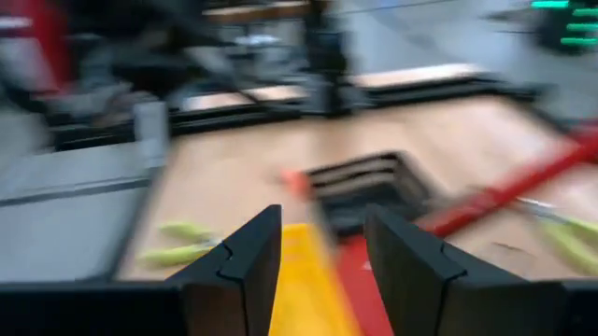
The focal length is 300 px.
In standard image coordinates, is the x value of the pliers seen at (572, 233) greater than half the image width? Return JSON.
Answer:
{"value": "yes"}
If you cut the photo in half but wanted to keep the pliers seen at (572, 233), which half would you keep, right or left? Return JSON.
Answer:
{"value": "right"}
